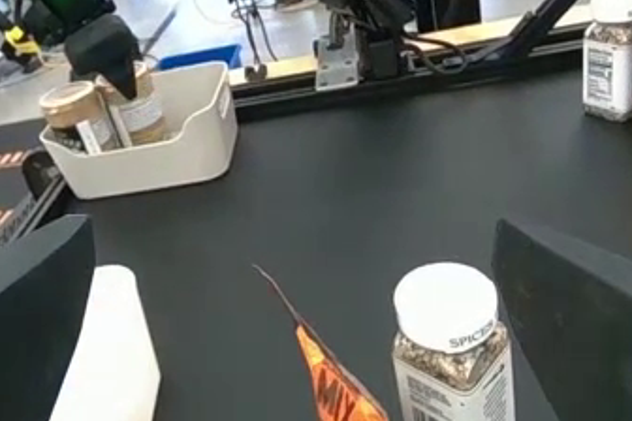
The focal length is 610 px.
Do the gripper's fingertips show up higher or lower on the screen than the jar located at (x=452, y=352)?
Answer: higher
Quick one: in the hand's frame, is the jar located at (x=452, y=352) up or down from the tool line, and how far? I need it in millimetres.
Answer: 118 mm down
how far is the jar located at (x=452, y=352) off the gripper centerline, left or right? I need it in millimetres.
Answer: 80 mm right
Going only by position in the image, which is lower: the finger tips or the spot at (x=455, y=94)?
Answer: the finger tips
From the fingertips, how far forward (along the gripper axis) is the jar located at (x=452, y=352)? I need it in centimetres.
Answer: 11.9 cm
